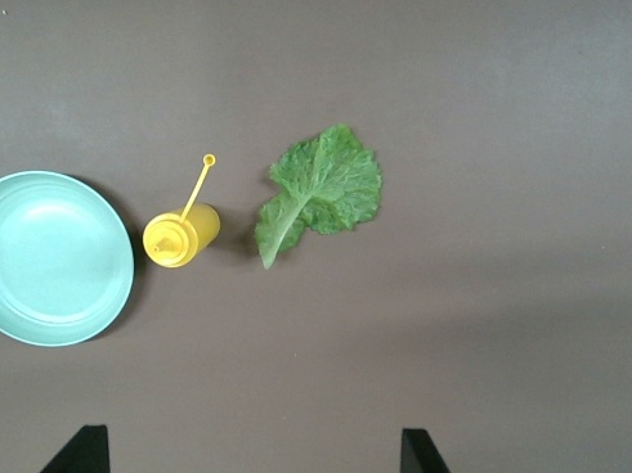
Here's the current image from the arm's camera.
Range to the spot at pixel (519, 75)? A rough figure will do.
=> 56 cm from the camera.
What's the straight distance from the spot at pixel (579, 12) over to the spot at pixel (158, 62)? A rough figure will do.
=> About 46 cm.
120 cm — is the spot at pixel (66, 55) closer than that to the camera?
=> yes
